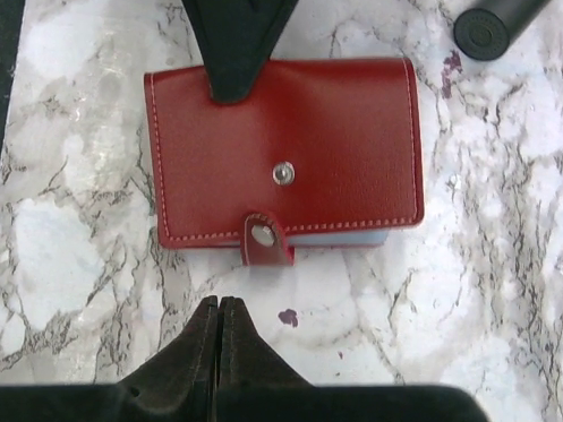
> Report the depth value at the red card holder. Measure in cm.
17.3 centimeters.
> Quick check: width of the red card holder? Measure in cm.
10.4 centimeters.
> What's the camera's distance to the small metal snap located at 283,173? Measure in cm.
17.4 centimeters.
